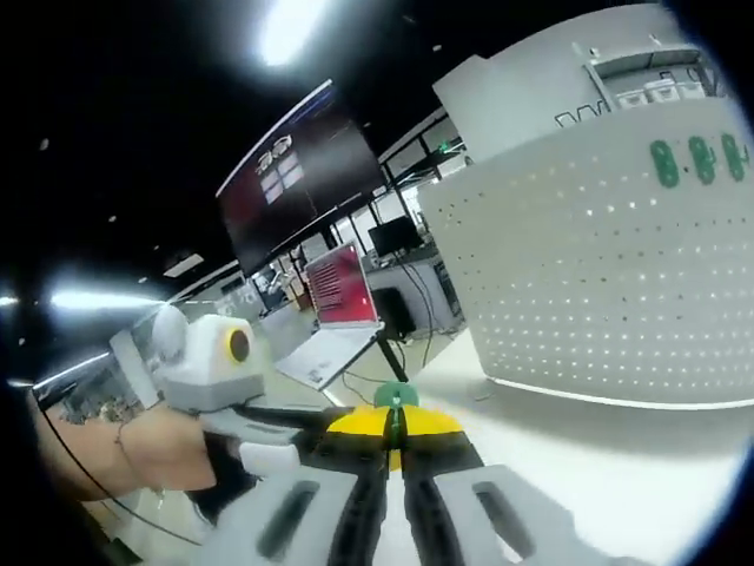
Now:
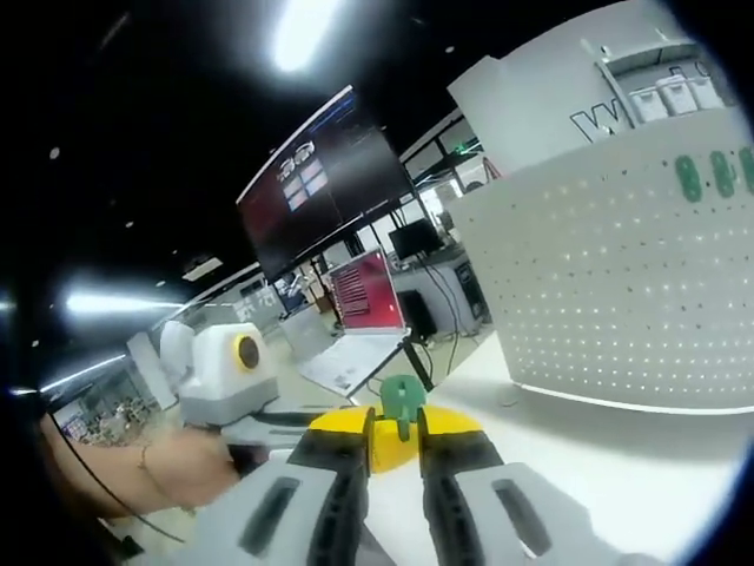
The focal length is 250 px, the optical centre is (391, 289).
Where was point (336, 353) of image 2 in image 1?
[311, 347]
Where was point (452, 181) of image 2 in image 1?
[434, 179]
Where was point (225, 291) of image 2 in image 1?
[206, 288]
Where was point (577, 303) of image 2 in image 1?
[549, 294]
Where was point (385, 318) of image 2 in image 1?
[359, 312]
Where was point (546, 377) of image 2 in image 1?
[519, 371]
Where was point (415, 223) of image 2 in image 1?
[394, 220]
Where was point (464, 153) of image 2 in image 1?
[447, 152]
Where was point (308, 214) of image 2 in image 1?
[284, 207]
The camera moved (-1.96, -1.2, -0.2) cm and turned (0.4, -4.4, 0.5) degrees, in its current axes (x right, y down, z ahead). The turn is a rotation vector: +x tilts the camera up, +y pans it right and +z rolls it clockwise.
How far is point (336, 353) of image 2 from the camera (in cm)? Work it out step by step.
Match in image 1: (311, 347)
Lens distortion: small
Without the rotation = (311, 347) rotated by (-0.4, 4.4, -0.5) degrees = (332, 348)
Parallax in y = 348 - 353 = -5 px, too small to triangulate
Depth ~ 81.7 cm
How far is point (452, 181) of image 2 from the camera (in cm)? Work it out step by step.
Match in image 1: (434, 179)
Lens distortion: too large to triangulate
Depth ~ 388.3 cm
